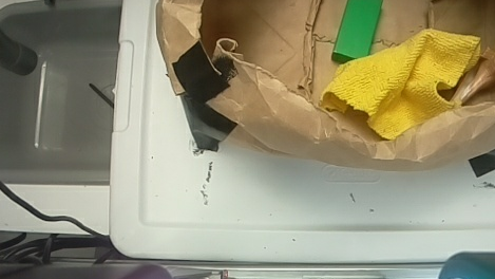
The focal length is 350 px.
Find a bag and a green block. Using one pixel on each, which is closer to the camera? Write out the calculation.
Bag: pixel (290, 132), depth ≈ 18.3 cm
Green block: pixel (357, 24), depth ≈ 29.0 cm
Compare the depths: 18.3 < 29.0
Answer: bag
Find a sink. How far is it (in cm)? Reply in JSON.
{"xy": [38, 106], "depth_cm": 31.6}
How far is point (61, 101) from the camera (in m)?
0.32
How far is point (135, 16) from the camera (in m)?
0.31
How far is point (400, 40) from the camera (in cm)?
30.3
